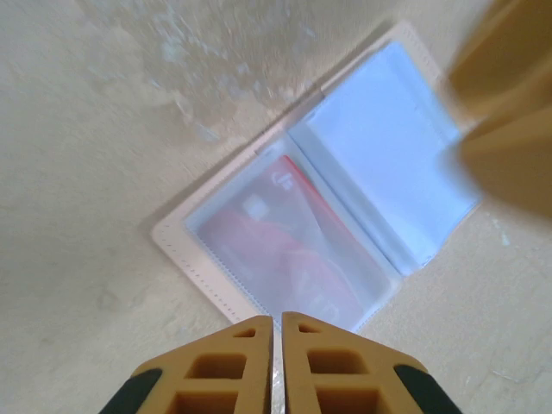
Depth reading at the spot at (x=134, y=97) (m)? 0.144 meters.
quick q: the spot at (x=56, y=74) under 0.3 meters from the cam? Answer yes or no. Yes.
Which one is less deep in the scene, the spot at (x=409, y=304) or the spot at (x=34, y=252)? The spot at (x=34, y=252).
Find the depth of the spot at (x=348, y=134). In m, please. 0.164 meters.
